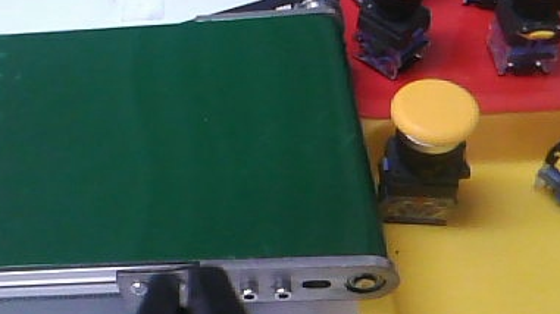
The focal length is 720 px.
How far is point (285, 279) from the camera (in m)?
0.294
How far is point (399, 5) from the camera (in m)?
0.404
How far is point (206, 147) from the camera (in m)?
0.333
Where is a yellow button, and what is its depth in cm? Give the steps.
Location: (434, 110)
Opposite edges: (391, 113), (478, 113)
Size in the image = 478 - 391 = 87 px
Physical size ≈ 3.7 cm
Depth = focal length · physical size / size in the image = 720 · 3.7 / 87 = 30.6 cm
